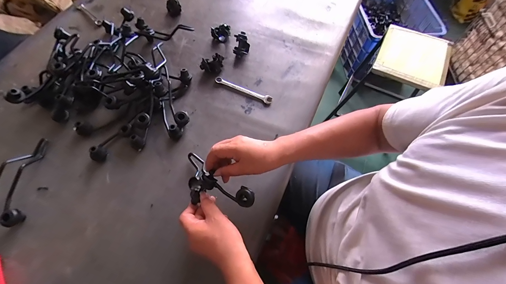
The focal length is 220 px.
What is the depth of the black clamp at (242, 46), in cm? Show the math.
Edges: (242, 31), (240, 58)
Actual size across the line of sight ≈ 7.7 cm
Size in the image = sqrt((242 - 240)^2 + (58 - 31)^2) = 27 px
Distance from the camera = focal length * actual size / size in the image = 220 * 7.7 / 27 = 62.7 cm
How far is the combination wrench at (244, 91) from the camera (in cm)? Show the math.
Edges: (214, 80), (271, 101)
Actual size across the line of sight ≈ 16.3 cm
Size in the image = sqrt((271 - 214)^2 + (101 - 80)^2) = 61 px
Distance from the camera = focal length * actual size / size in the image = 220 * 16.3 / 61 = 58.8 cm
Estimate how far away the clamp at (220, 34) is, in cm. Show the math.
Edges: (210, 32), (230, 32)
Actual size across the line of sight ≈ 5.9 cm
Size in the image = 230 - 210 = 20 px
Distance from the camera = focal length * actual size / size in the image = 220 * 5.9 / 20 = 64.9 cm
